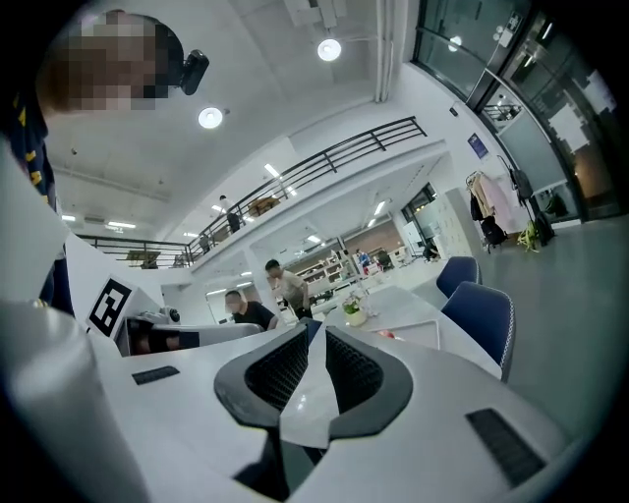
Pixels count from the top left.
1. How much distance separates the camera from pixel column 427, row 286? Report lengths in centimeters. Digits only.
290.8
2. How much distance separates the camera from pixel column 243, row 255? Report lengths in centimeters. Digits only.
408.0
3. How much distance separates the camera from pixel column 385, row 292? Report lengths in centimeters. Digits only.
113.2
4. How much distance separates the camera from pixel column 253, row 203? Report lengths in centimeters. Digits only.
363.4
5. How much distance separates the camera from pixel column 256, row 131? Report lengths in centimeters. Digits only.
295.9
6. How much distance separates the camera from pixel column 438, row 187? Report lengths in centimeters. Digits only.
330.9
